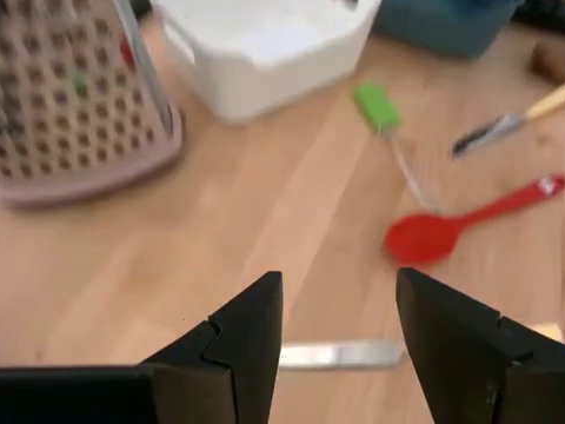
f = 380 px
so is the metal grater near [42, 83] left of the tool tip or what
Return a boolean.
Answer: true
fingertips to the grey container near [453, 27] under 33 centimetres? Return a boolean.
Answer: false
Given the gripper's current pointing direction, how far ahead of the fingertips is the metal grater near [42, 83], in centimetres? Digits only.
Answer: 14
